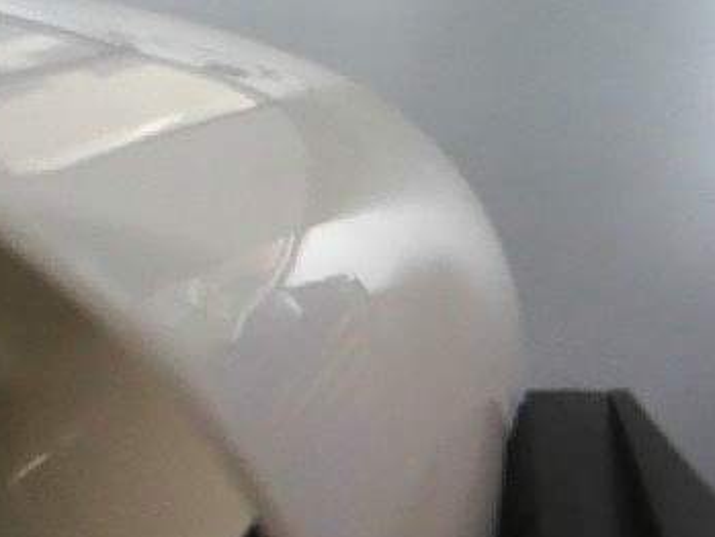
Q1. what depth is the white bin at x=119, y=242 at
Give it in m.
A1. 0.083

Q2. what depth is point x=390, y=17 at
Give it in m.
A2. 1.887

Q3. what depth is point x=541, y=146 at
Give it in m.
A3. 1.602

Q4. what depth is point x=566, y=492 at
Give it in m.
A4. 0.094

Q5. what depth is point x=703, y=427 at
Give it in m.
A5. 1.226

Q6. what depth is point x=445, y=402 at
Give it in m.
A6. 0.098

